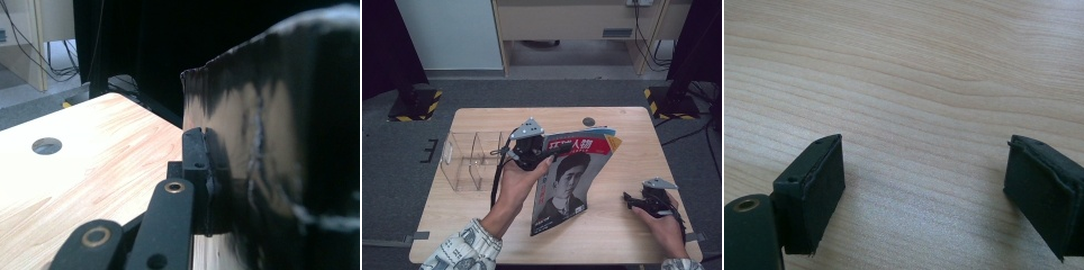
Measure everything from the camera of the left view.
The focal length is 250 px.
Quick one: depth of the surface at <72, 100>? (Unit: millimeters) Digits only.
1600
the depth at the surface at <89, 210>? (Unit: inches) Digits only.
14.3
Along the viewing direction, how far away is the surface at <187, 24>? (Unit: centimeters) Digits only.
128.0
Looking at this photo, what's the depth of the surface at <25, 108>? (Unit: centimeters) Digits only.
143.1
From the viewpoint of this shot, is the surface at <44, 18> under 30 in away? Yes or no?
No
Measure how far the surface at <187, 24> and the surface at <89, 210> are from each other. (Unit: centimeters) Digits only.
116.2
